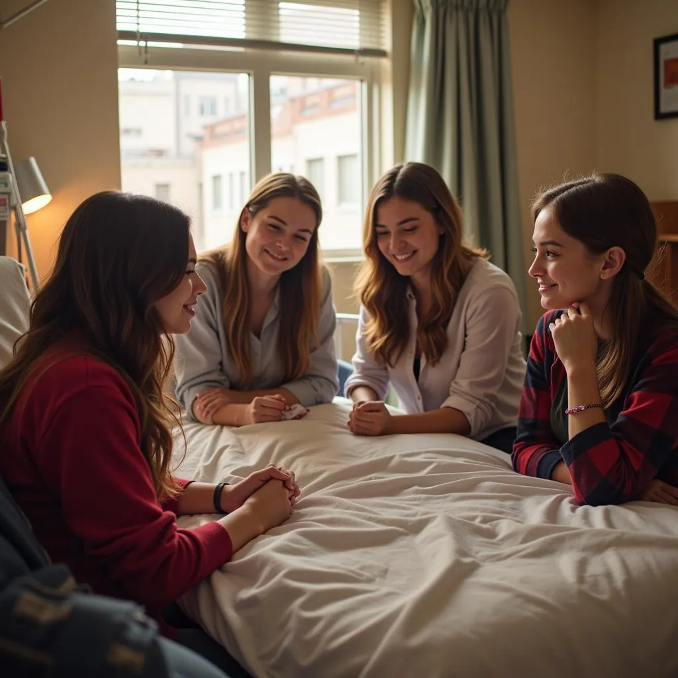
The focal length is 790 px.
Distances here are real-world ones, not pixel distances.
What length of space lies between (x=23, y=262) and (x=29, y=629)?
245cm

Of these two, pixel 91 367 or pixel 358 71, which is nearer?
pixel 91 367

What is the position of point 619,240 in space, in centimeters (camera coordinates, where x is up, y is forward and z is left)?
(18, 145, -52)

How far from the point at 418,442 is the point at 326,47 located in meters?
2.32

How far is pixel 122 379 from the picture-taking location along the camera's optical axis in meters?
1.06

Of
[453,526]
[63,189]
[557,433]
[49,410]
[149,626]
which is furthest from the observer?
[63,189]

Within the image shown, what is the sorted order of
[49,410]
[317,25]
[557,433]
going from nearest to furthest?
[49,410] → [557,433] → [317,25]

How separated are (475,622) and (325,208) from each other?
3047 mm

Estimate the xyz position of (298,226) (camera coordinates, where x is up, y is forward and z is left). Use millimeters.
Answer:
(298, 2072, 106)

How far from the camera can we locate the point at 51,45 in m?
2.86

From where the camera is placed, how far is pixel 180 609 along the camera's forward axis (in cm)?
120

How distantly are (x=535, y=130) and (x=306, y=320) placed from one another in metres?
2.21

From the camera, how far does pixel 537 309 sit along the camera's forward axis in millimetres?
3951

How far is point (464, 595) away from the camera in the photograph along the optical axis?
3.20 ft

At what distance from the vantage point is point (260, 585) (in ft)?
3.49

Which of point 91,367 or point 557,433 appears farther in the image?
point 557,433

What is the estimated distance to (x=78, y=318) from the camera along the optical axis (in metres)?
1.12

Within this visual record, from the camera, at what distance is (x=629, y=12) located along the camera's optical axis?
3736 mm

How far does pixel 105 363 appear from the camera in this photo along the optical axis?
106 cm

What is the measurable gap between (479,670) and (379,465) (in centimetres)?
64

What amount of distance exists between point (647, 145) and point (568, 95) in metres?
0.47

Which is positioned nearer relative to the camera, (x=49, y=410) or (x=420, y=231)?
(x=49, y=410)

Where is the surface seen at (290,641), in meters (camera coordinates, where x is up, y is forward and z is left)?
(-0.37, 0.96, 0.06)
